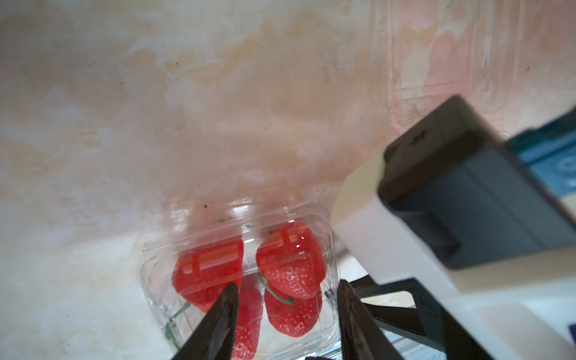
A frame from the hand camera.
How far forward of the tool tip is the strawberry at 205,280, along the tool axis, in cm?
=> 0.8
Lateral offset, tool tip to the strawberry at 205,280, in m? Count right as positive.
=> -0.042
